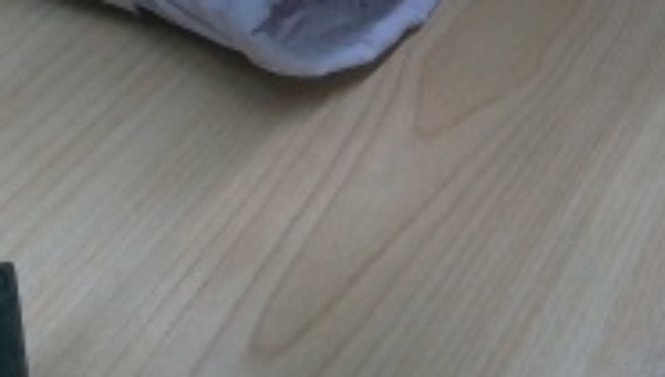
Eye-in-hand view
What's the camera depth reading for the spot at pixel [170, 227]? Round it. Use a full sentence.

The camera depth at the spot at pixel [170, 227] is 14 cm.

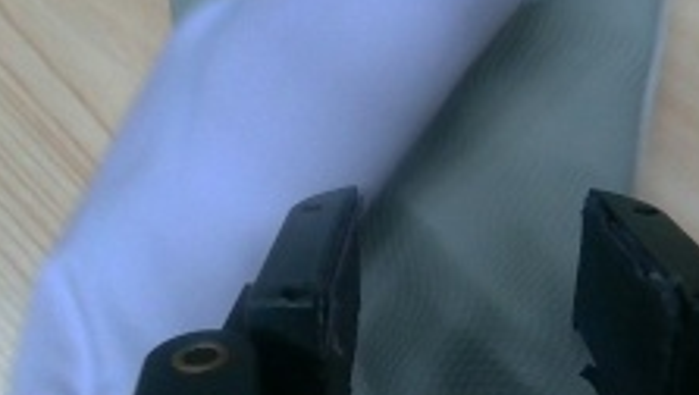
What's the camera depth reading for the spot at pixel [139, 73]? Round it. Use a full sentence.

The camera depth at the spot at pixel [139, 73] is 16 cm.

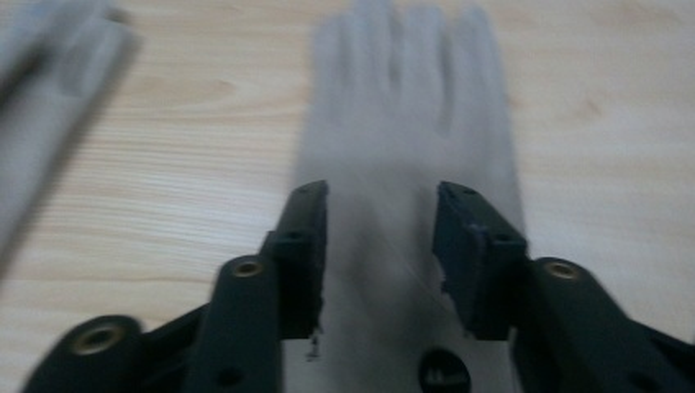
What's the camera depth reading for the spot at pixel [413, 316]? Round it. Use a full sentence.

The camera depth at the spot at pixel [413, 316] is 10 cm.

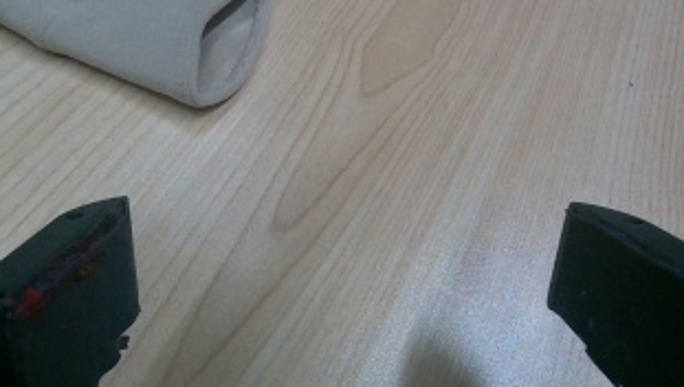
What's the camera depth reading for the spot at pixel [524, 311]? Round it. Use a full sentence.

The camera depth at the spot at pixel [524, 311] is 13 cm.

